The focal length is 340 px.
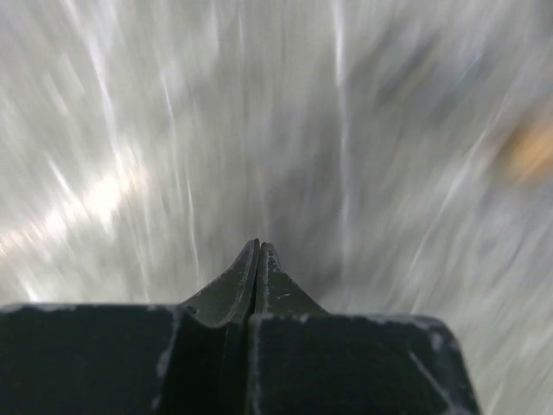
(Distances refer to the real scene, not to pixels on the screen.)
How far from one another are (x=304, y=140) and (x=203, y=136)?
0.047m

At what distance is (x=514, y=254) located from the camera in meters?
0.192

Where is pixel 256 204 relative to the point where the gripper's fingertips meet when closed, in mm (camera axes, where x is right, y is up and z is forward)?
(-3, 20, 11)

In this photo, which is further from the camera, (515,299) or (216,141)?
(515,299)

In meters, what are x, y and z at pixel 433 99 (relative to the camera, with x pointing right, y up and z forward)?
(0.081, 0.056, 0.173)

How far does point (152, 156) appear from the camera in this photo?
150 mm

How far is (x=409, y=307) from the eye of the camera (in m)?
0.182

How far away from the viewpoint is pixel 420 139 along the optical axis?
174 mm

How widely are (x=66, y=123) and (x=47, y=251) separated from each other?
0.056 m

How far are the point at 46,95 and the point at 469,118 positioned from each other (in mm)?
202

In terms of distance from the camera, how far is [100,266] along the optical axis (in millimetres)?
150

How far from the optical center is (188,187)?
0.506 feet

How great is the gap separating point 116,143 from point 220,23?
0.231ft

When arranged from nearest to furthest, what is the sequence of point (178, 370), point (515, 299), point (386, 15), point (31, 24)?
point (178, 370), point (31, 24), point (386, 15), point (515, 299)

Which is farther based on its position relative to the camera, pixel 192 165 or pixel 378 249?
pixel 378 249

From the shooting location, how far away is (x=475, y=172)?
0.182 m

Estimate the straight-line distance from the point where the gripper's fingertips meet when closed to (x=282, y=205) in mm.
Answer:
26

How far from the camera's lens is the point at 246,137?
157mm

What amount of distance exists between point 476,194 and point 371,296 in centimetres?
8.0

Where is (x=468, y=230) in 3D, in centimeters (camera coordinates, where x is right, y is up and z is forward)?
(10.6, -1.1, 18.5)

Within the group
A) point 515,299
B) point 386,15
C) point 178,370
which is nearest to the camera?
point 178,370

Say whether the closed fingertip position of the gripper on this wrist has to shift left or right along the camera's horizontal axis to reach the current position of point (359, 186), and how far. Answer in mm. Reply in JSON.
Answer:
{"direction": "right", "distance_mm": 48}

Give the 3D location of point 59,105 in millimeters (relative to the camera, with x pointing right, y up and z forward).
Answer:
(-91, 44, 141)

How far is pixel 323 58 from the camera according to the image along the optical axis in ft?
0.524

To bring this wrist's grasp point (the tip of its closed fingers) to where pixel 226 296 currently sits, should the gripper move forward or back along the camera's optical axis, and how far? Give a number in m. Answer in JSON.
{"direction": "back", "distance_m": 0.064}

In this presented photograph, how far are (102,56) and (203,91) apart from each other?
0.044m

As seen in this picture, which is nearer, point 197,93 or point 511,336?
point 197,93
